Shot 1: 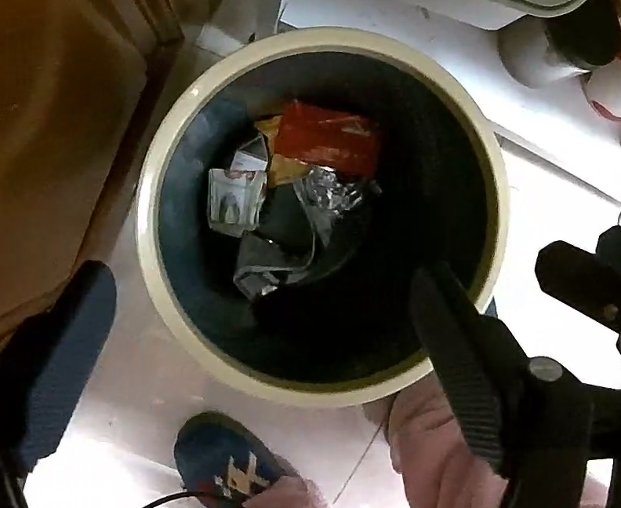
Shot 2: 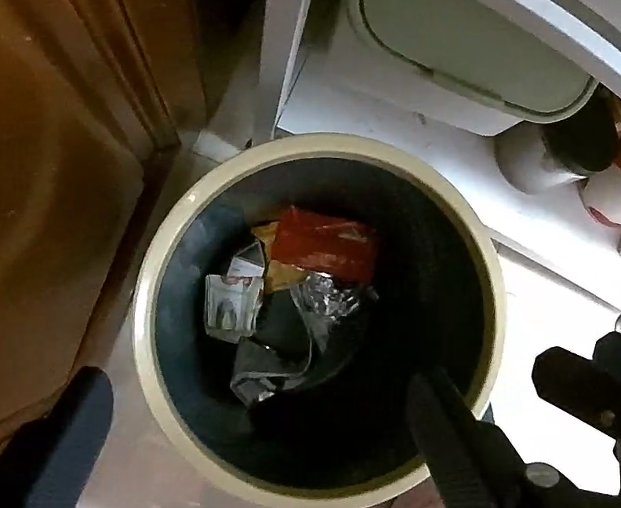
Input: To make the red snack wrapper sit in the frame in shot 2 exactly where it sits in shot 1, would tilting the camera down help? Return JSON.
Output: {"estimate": "yes"}
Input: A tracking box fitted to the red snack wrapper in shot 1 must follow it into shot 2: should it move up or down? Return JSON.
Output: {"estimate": "down"}
